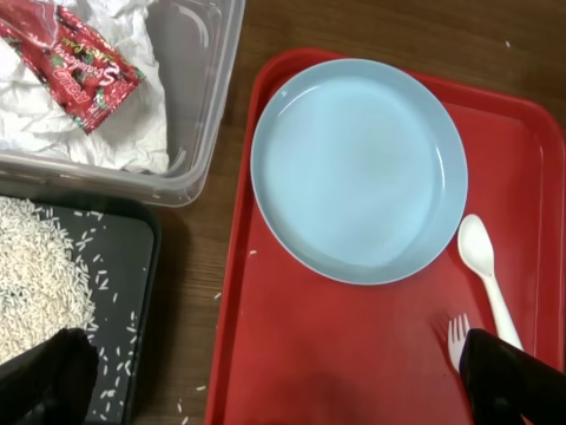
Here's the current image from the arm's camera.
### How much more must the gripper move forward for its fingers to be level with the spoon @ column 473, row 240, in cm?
Around 21.6 centimeters forward.

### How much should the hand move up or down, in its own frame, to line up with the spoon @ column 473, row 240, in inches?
The up/down move of the end effector in its own frame that lines it up with the spoon @ column 473, row 240 is 3.7 inches down.

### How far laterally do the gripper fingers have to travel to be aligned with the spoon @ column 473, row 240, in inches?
Should be 6.6 inches to the right.

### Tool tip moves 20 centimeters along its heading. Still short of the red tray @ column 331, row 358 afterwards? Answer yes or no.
no

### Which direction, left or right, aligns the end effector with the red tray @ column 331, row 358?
Easy: right.

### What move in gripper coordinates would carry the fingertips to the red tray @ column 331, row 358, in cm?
Move the gripper 4.2 centimeters to the right, 16.5 centimeters down and 15.2 centimeters forward.

